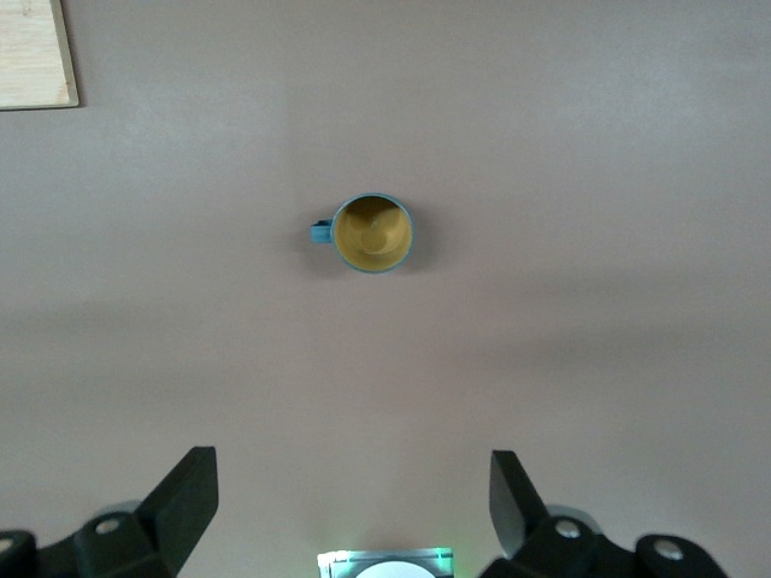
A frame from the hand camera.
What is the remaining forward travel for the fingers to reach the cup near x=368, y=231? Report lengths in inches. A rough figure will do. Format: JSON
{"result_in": 16}
